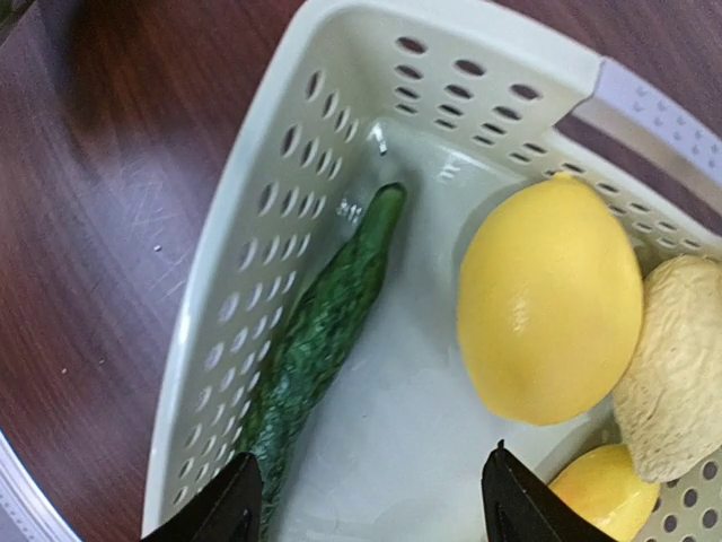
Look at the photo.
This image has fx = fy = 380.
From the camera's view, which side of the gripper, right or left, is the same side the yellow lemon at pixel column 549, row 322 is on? right
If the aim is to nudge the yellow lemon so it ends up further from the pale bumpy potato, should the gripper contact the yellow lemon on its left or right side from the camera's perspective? right
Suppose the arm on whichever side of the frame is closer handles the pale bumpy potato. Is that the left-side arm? no
